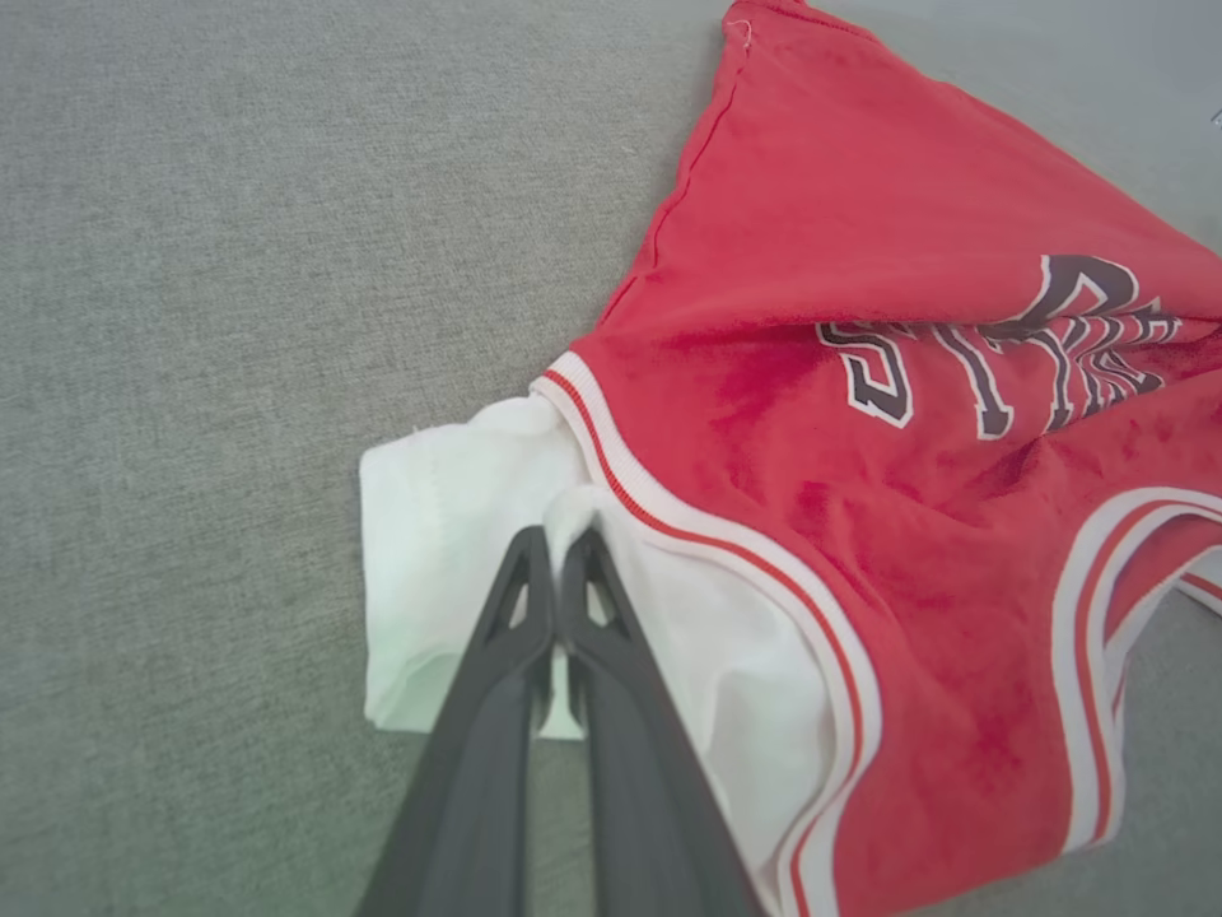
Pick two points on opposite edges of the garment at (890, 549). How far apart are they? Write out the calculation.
True span: about 17.2 cm
Endpoints: (602, 315), (1120, 737)
Span in pixels = sqrt((1120 - 602)^2 + (737 - 315)^2) = 668 px
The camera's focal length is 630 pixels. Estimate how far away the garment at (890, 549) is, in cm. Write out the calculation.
Depth = focal length * true span / span in pixels = 630 * 17.2 / 668 = 16.2 cm
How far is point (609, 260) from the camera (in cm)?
19.9
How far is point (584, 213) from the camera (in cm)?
20.8
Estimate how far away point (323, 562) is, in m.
0.141
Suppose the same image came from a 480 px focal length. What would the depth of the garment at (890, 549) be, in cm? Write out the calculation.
Depth = focal length * true span / span in pixels = 480 * 17.2 / 668 = 12.4 cm
